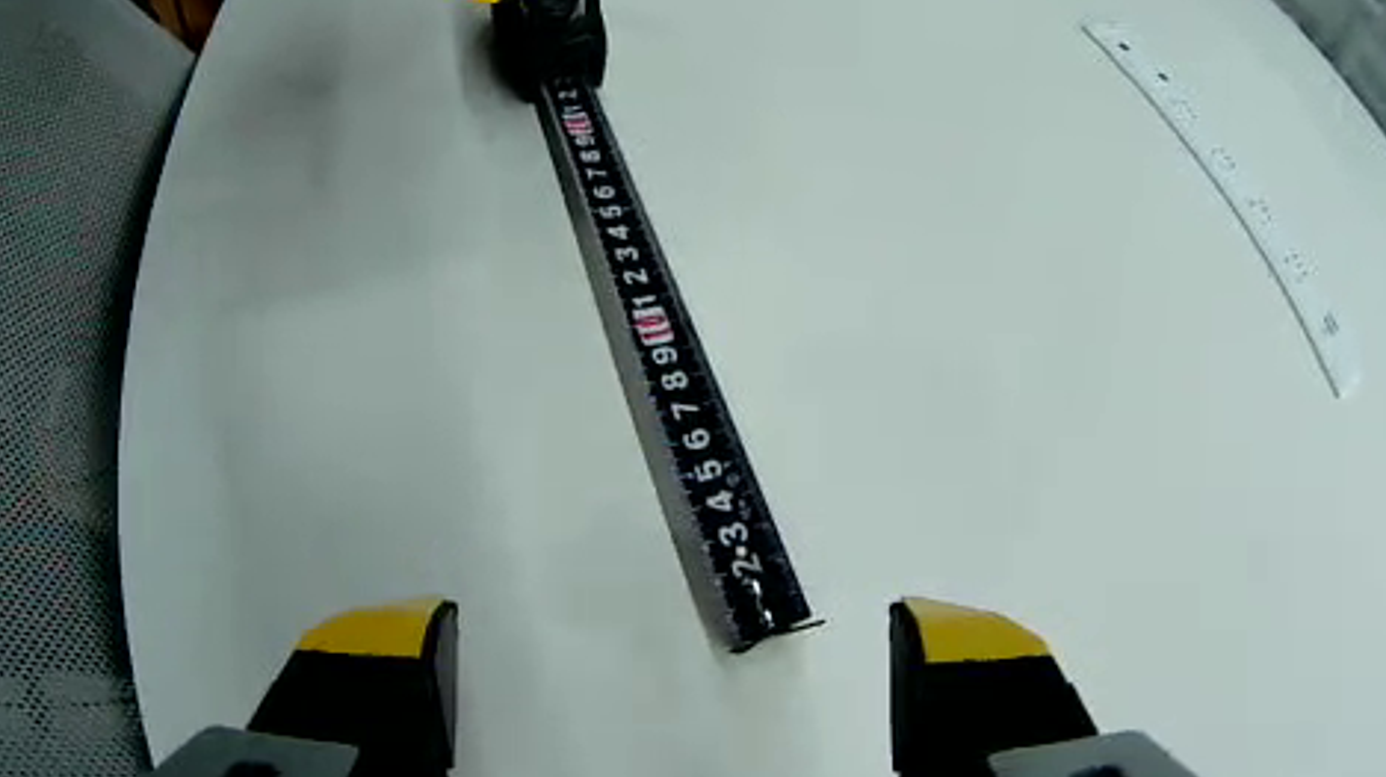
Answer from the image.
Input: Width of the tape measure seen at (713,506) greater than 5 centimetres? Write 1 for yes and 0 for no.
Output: 0
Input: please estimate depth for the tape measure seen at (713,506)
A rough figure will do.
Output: approximately 17 centimetres
